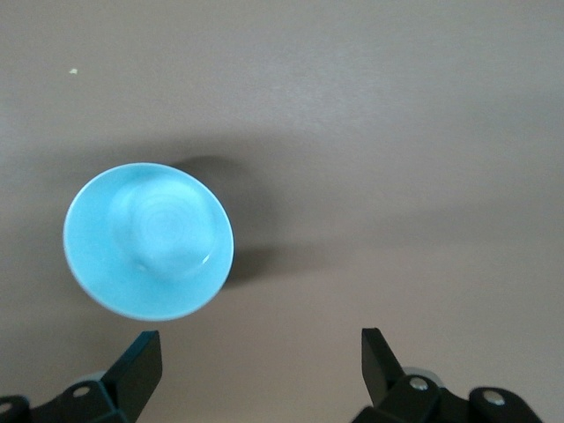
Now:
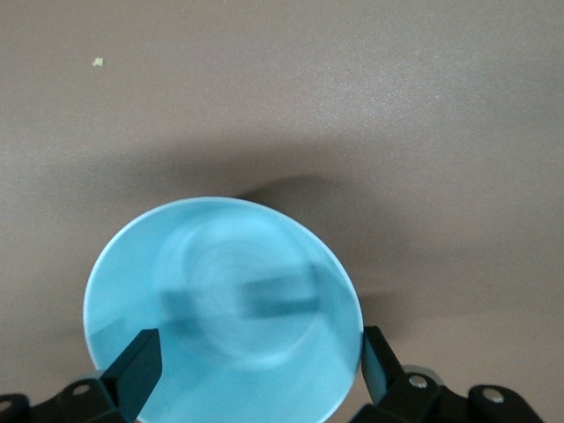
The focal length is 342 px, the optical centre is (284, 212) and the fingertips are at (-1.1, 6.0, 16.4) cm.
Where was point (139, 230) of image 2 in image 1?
[97, 185]
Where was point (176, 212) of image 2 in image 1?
[123, 174]
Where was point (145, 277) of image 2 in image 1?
[103, 218]
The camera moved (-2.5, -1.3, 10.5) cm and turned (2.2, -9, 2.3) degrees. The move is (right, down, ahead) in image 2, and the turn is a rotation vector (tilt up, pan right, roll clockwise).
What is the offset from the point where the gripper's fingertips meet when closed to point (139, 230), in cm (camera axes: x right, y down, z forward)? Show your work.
Match in image 1: (97, 185)
Lens distortion: small, but the parallax is too slight for a reliable depth
Estimated depth: about 15.0 cm
Right of the camera = (x - centre x) * depth / focal length = (139 - 284) * 15.0 / 342 = -6.4 cm
Down from the camera = (y - centre y) * depth / focal length = (230 - 212) * 15.0 / 342 = 0.8 cm
From the fingertips = (right, down, depth) - fingertips = (-6.4, 0.8, 15.0) - (-1.1, 6.0, 16.4) = (-5.3, -5.2, -1.4) cm
If I closed now, would that point be between the fingertips? no
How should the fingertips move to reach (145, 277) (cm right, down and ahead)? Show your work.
Match in image 1: (103, 218)
Lens distortion: small
Corrected for the turn = (103, 218) rotated by (-2.2, 9, -2.3) degrees = (167, 236)
Shift in y = 236 - 277 = -41 px
Pixels from centre = 236 - 212 = 24 px
Depth = (focal length * move down - pixels from centre * move ahead) / shift = (342 * (-1.3) - 24 * 10.5) / (-41) = (-444.6 - 252) / (-41) = -696.6 / (-41) = 17.0 cm
Right of the camera = (x - centre x) * depth / focal length = (145 - 284) * 17.0 / 342 = -6.9 cm
Down from the camera = (y - centre y) * depth / focal length = (277 - 212) * 17.0 / 342 = 3.2 cm
From the fingertips = (right, down, depth) - fingertips = (-6.9, 3.2, 17.0) - (-1.1, 6.0, 16.4) = (-5.8, -2.8, 0.6) cm
If I closed now, would that point be between the fingertips? no
